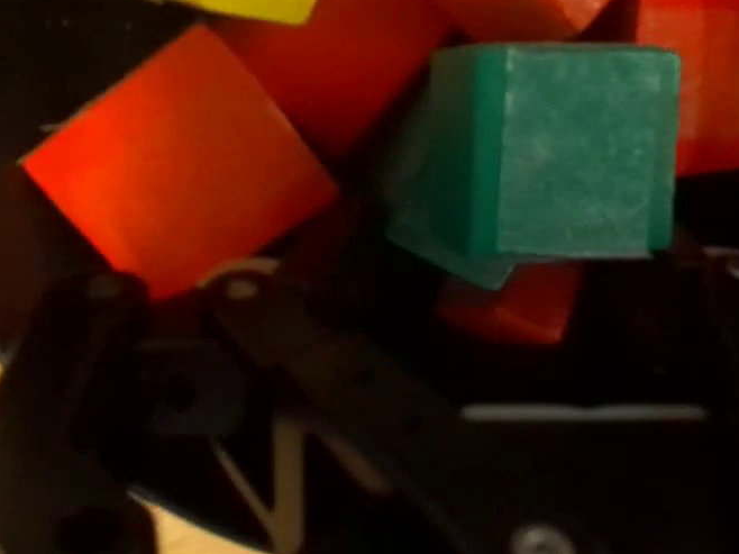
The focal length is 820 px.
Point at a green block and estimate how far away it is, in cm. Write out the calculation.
Pixel: (585, 152)
Edge pixels: (428, 149), (674, 154)
Apparent size = √((674 − 428)² + (154 − 149)²) = 246 px
Real size ≈ 3.8 cm
Distance = focal length × real size ÷ apparent size = 820 × 3.8 ÷ 246 = 12.7 cm
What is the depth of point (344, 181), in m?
0.155
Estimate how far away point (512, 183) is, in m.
0.118
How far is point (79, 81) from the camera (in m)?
0.168
